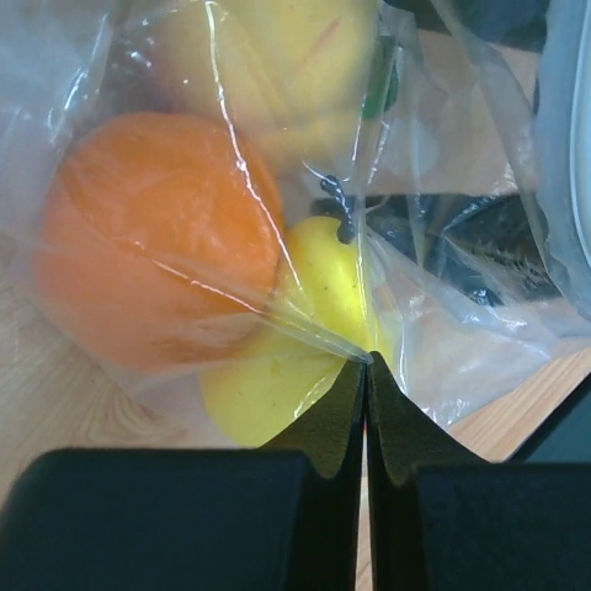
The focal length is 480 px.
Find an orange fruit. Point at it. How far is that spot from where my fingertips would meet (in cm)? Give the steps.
Where the fingertips would meet: at (365, 365), depth: about 14.9 cm
Orange fruit: at (156, 255), depth: about 16.7 cm
Ahead = object depth - fingertip depth = 16.7 - 14.9 = 1.8 cm
Right of the fingertips: about -7.3 cm
Down from the fingertips: about -3.6 cm
Total distance = sqrt(ahead^2 + right^2 + down^2) = sqrt(1.8^2 + (-7.3)^2 + (-3.6)^2) = 8.3 cm
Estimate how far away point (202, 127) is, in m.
0.18
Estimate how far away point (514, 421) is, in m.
0.31
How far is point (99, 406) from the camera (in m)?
0.19
